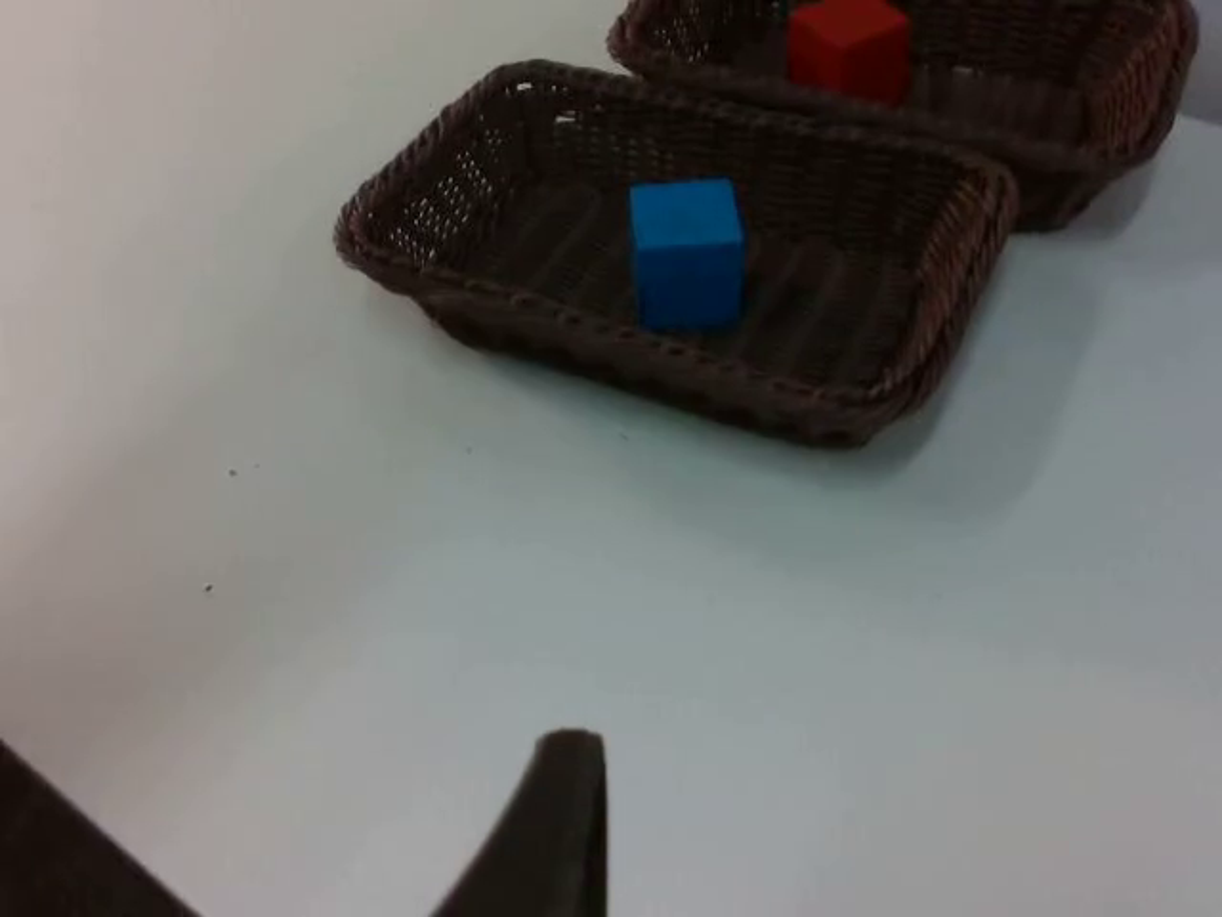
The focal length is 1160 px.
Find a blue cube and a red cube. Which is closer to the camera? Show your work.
Blue cube: at (690, 249), depth ≈ 52.9 cm
Red cube: at (846, 48), depth ≈ 62.3 cm
Depths: 52.9 < 62.3
Answer: blue cube
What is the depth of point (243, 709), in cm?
45.2
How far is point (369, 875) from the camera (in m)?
0.405
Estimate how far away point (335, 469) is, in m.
0.534
